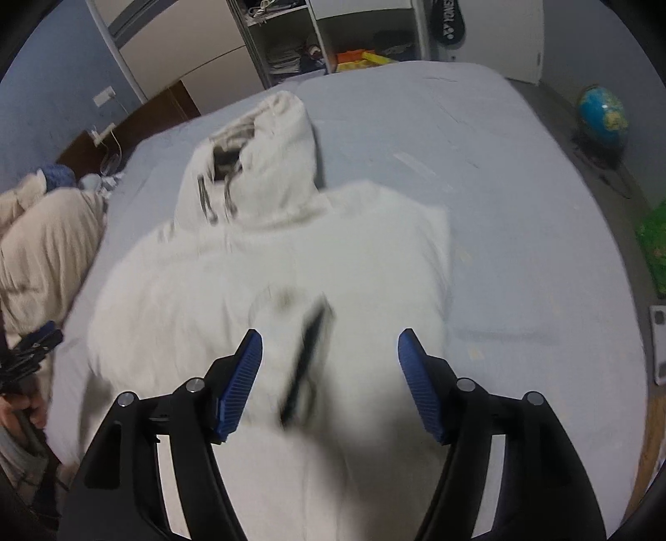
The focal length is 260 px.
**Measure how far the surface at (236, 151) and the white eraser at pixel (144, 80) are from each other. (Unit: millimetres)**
not found

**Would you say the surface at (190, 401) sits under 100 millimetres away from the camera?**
yes

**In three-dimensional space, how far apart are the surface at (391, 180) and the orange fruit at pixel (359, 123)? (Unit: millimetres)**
no orange fruit in view

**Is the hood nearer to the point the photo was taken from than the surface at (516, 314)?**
no

